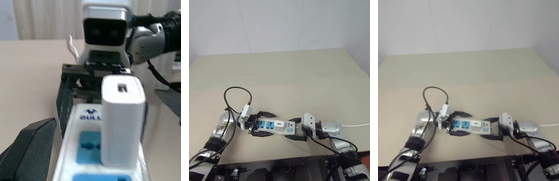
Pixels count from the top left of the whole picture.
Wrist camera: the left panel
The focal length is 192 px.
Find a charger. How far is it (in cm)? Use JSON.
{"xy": [123, 118], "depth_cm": 10.6}
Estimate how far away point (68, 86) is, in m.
0.205
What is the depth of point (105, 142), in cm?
11.5
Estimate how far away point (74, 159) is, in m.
0.128
